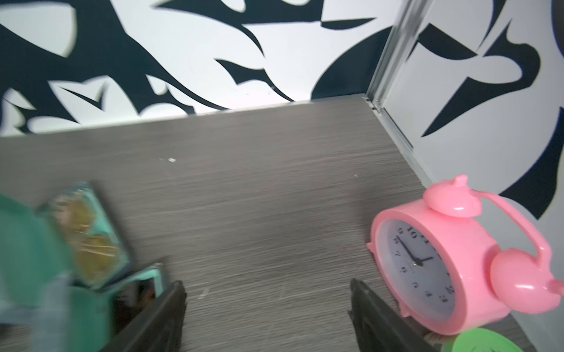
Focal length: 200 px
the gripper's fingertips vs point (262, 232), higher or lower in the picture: lower
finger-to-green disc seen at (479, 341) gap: 19 cm
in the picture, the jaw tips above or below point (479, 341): above
